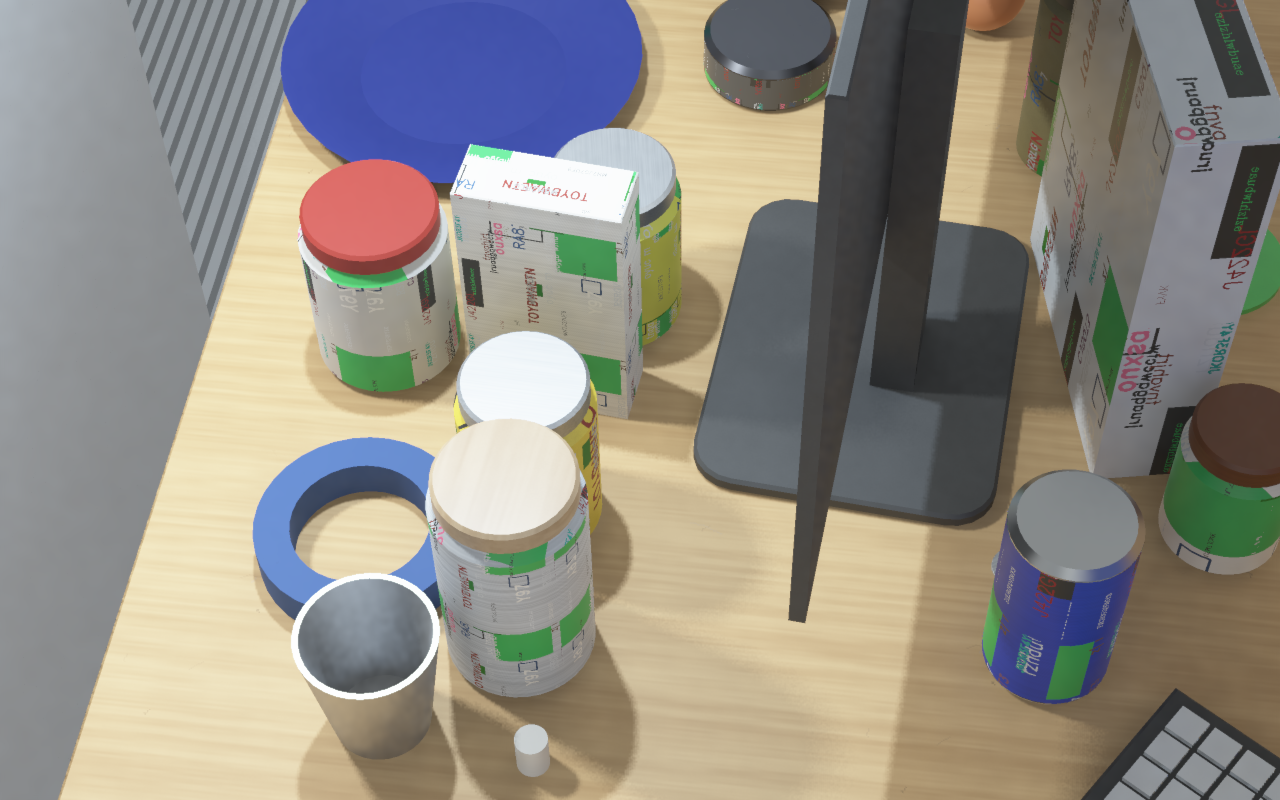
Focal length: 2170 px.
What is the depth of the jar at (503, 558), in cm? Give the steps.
Actual span ≈ 7.6 cm
Opposite edges: (435, 570), (590, 545)
Span in pixels = sqrt((590 - 435)^2 + (570 - 545)^2) = 157 px
Distance from the camera = focal length * actual span / span in pixels = 2170 * 7.6 / 157 = 105.0 cm
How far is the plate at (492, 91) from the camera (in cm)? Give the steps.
Actual span ≈ 22.1 cm
Opposite edges: (284, 91), (631, 91)
Span in pixels = 631 - 284 = 347 px
Distance from the camera = focal length * actual span / span in pixels = 2170 * 22.1 / 347 = 138.2 cm
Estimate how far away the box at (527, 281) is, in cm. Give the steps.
Actual span ≈ 9.7 cm
Opposite edges: (461, 283), (640, 279)
Span in pixels = sqrt((640 - 461)^2 + (283 - 279)^2) = 179 px
Distance from the camera = focal length * actual span / span in pixels = 2170 * 9.7 / 179 = 117.6 cm
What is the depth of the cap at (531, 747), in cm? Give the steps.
Actual span ≈ 2.7 cm
Opposite edges: (529, 725), (535, 776)
Span in pixels = sqrt((535 - 529)^2 + (776 - 725)^2) = 51 px
Distance from the camera = focal length * actual span / span in pixels = 2170 * 2.7 / 51 = 114.9 cm
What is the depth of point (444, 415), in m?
1.24
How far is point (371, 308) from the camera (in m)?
1.19
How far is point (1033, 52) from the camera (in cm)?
129.5
